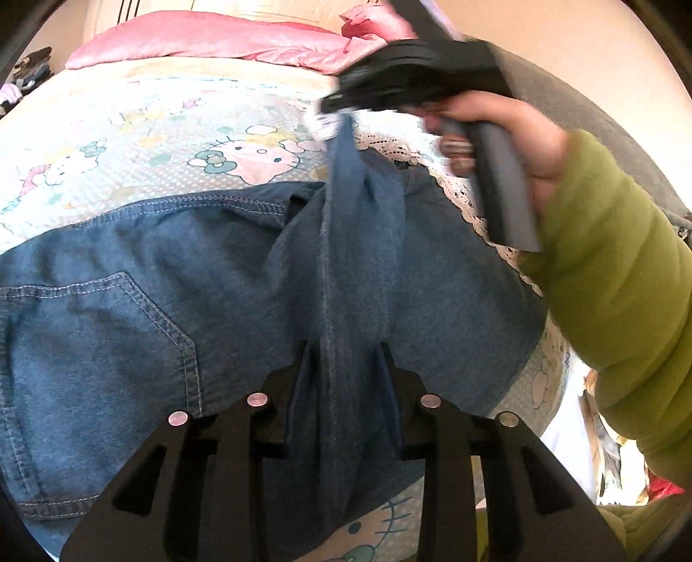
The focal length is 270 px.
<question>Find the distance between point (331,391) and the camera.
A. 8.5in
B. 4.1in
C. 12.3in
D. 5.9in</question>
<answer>B</answer>
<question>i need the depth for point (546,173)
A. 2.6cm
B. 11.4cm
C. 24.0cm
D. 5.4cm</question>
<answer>B</answer>
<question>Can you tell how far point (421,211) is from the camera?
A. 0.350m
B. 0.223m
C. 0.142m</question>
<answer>B</answer>
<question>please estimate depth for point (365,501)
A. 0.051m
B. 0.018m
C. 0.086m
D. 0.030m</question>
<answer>C</answer>
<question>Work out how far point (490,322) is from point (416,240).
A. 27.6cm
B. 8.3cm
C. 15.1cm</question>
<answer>B</answer>
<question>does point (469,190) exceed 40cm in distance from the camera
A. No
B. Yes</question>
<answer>A</answer>
